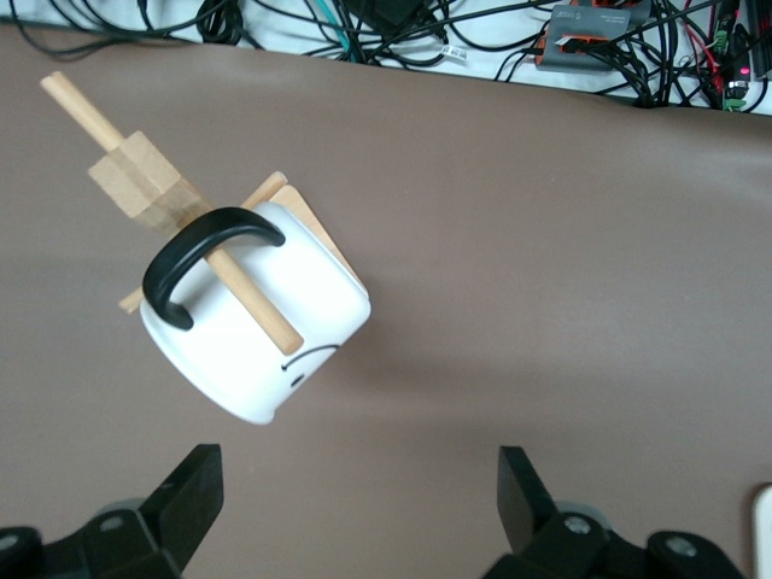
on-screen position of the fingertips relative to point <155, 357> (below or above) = below
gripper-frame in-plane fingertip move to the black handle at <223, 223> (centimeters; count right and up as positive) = (-5.9, 8.9)
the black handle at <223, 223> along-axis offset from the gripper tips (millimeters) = 39
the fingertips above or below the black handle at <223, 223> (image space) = below
